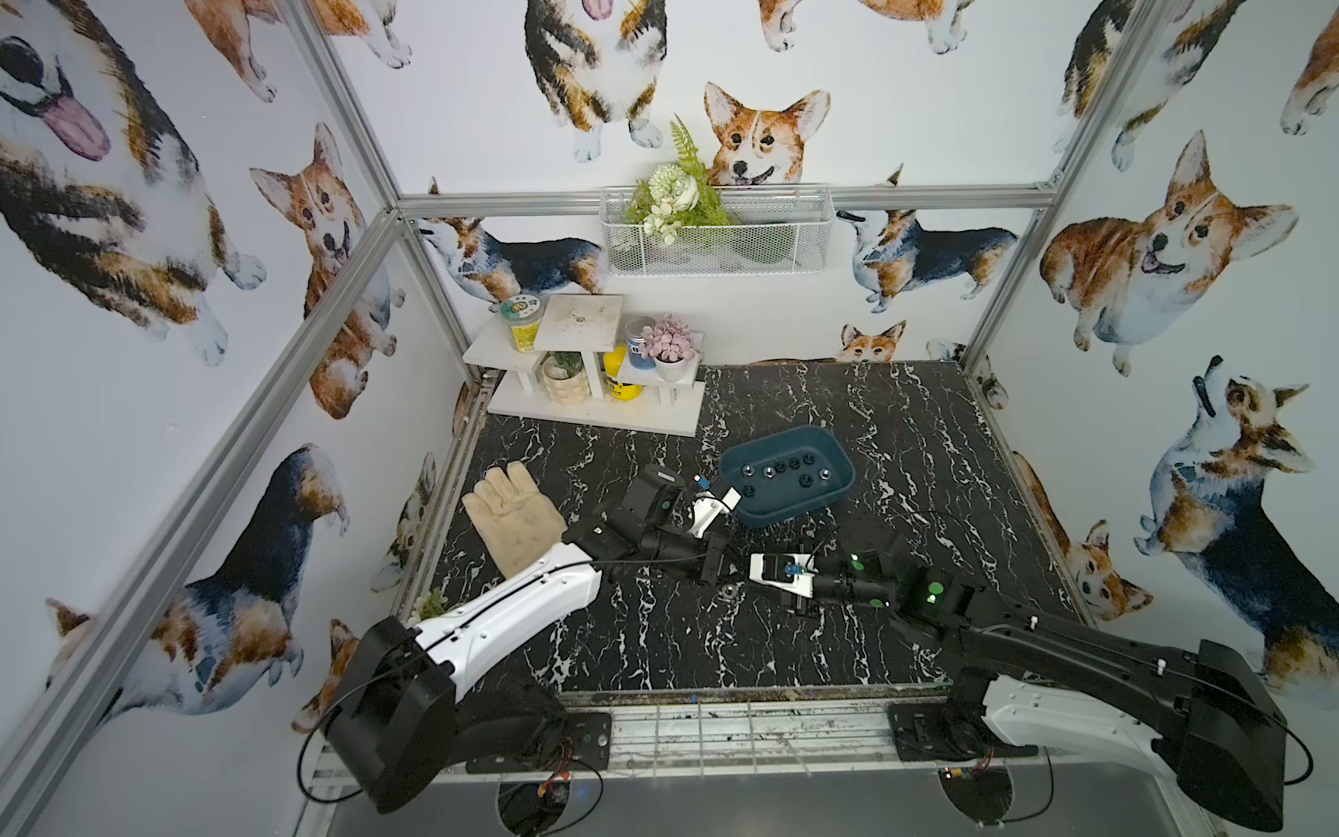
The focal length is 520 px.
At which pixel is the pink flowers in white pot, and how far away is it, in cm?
(669, 342), 91.5 cm
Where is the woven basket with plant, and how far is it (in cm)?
(566, 381), 110.6 cm
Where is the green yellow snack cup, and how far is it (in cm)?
(523, 312), 99.5 cm
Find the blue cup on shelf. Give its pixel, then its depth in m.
(634, 326), 0.985 m
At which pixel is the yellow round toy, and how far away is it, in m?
(614, 360), 1.065 m
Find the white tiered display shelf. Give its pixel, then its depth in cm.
(579, 372), 110.8 cm
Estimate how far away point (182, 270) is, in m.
0.555
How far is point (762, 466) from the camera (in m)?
1.051
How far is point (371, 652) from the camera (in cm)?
42.6
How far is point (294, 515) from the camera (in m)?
0.705
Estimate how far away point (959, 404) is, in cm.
117.7
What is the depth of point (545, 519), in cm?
97.9
